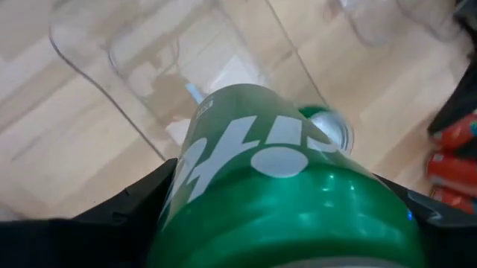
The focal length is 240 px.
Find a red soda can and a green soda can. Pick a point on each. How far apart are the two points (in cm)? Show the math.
Red soda can: pixel (451, 171), depth: about 39.5 cm
Green soda can: pixel (276, 205), depth: about 5.1 cm
Difference across the image: about 35.0 cm
Depth difference = 39.5 - 5.1 = 34.4 cm
Total distance = sqrt(difference across the image^2 + depth difference^2) = sqrt(35.0^2 + 34.4^2) = 49.1 cm
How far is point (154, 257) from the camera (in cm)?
6.2
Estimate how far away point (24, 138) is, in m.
0.261
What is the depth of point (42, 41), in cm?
25.0
